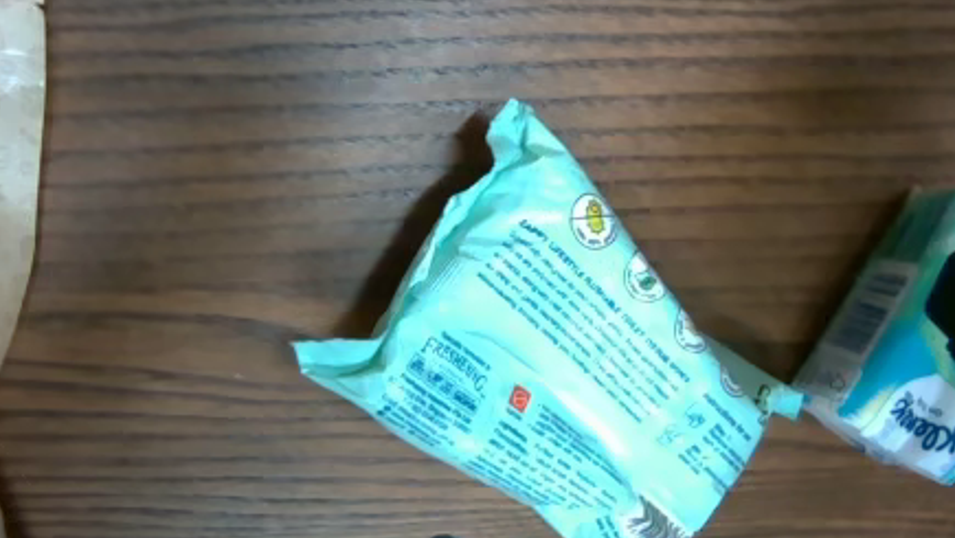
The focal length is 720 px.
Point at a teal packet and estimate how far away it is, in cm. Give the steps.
Location: (541, 367)
Edge pixels: (469, 473), (651, 265)
Span in pixels = √((651 - 469)² + (473 - 265)²) = 276 px
Physical span ≈ 6.5 cm
Depth = focal length × physical span / span in pixels = 720 × 6.5 / 276 = 17.0 cm
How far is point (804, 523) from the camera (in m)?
0.23
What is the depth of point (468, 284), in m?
0.15
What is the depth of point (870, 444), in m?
0.21
